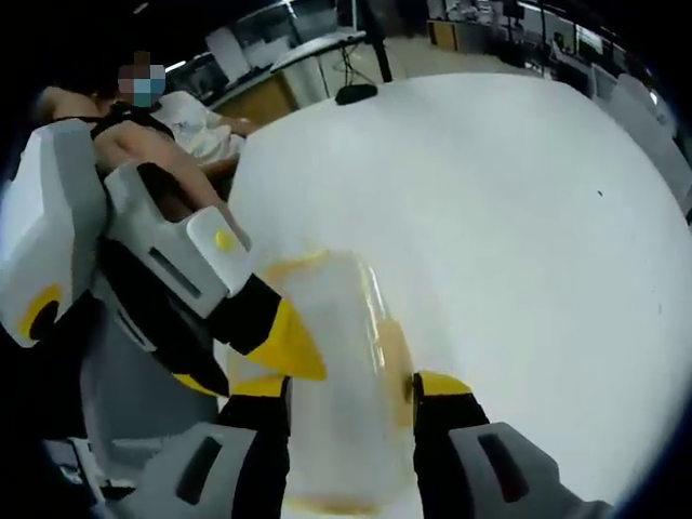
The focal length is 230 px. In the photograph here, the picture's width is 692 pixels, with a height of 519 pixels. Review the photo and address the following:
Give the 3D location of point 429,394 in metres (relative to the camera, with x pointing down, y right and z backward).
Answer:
(0.054, 0.034, -0.082)

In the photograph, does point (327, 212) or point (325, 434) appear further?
point (327, 212)

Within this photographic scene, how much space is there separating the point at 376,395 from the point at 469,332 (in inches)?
3.79

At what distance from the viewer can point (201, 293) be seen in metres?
0.067

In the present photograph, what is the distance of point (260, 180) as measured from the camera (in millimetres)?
358

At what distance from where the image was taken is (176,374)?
97 millimetres

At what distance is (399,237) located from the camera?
0.232 metres

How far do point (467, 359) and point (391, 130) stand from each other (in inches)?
13.55

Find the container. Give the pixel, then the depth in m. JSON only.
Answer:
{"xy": [341, 357], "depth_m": 0.196}

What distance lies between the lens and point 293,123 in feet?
1.433

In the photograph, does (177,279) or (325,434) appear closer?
(177,279)

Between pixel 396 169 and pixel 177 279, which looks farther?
pixel 396 169

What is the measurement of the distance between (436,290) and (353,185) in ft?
0.562

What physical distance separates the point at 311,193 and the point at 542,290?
0.989 feet

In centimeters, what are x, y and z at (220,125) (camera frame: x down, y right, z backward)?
(-57.3, -52.5, -69.1)

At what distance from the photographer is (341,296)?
0.222 metres

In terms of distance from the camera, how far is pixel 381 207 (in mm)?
257

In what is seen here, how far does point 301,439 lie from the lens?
16.8cm
